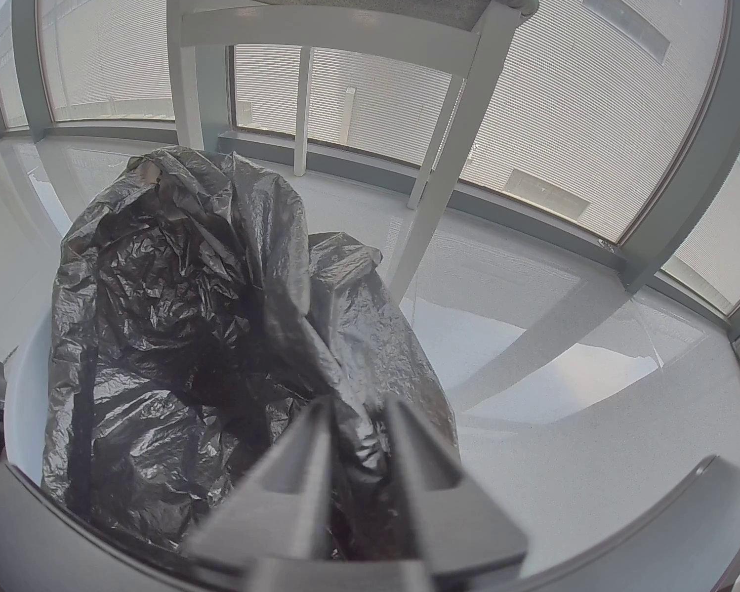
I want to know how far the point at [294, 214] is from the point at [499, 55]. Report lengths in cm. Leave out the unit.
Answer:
20.6
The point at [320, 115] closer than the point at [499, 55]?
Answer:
No.
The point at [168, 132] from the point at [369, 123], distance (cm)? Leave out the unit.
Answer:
70.7
